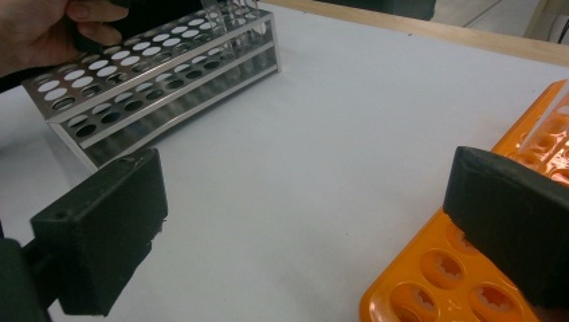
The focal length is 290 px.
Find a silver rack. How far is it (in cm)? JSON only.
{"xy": [167, 82], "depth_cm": 29.9}
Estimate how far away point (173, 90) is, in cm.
29.1
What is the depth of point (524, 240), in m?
0.065
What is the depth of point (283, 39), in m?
0.443
